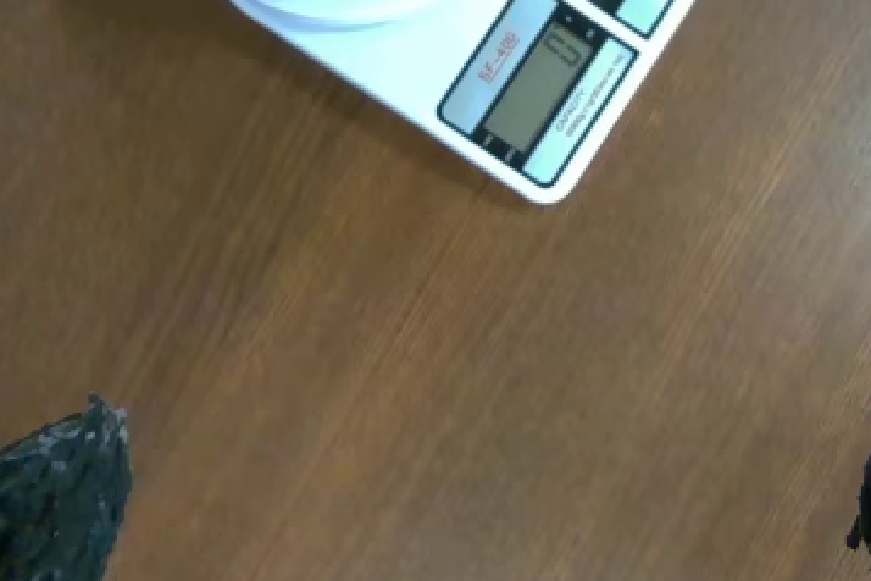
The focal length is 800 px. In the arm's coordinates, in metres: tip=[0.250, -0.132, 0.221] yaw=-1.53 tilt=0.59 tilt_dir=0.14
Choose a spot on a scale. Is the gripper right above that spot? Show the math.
Scale: at (498, 25)
Going straight down, the gripper lands at: (543, 341)
Error right in the image ≈ -0.018 m
Error up in the image ≈ 0.126 m
Image right, in the arm's axes = (cos(yaw), sin(yaw)) = (cos(-1.53), sin(-1.53)) = (0.041, -0.999)
Image up, in the arm's axes = (-sin(yaw), cos(yaw)) = (0.999, 0.041)
Move = error right · image right + error up · image up = -0.018 · (0.041, -0.999) + 0.126 · (0.999, 0.041) = (0.125, 0.023) m
Goal = tip + move = (0.250, -0.132) + (0.125, 0.023) = (0.375, -0.109) m
Length of the move = √(0.125² + 0.023²) = 0.127 m
Lined up (within 0.02 m)? 0.127 ≥ 0.02, so no
